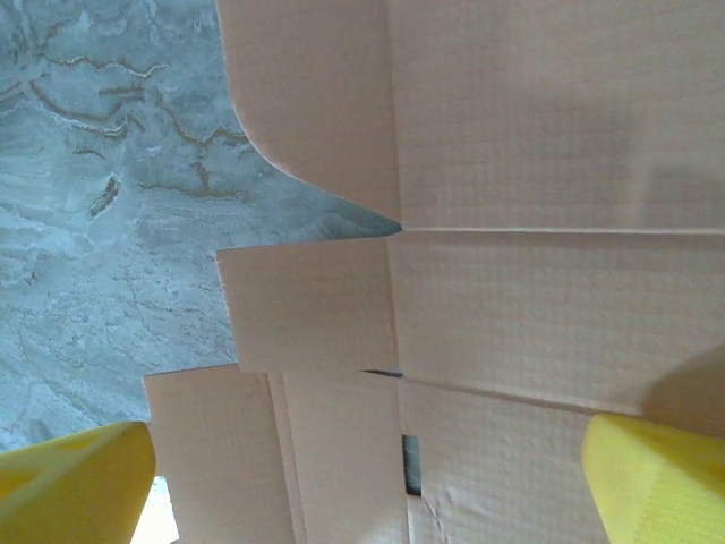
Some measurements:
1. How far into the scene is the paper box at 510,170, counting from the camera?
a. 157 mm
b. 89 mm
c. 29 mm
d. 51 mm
b
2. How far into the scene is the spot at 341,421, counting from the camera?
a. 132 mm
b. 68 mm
a
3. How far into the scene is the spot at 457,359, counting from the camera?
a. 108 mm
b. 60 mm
a
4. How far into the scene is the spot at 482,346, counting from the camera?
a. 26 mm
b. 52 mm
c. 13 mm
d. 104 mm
d
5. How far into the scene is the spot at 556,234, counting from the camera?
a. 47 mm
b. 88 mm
b
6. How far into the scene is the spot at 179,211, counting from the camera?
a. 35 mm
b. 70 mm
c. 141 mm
c
